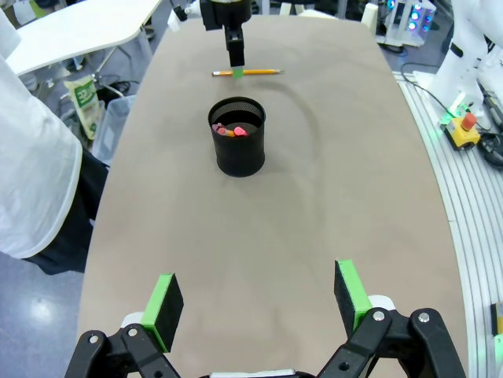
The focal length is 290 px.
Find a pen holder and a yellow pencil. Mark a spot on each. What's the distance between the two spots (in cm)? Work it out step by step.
Pen holder: pixel (240, 153), depth ≈ 40.9 cm
Yellow pencil: pixel (268, 72), depth ≈ 58.7 cm
Gap in the image plane ≈ 21.7 cm
Depth gap = 58.7 - 40.9 = 17.8 cm
Total distance = √(gap in the image plane² + depth gap²) = √(21.7² + 17.8²) = 28.1 cm
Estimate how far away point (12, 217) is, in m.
0.431
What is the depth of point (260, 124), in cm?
41.6
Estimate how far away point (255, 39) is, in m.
0.660
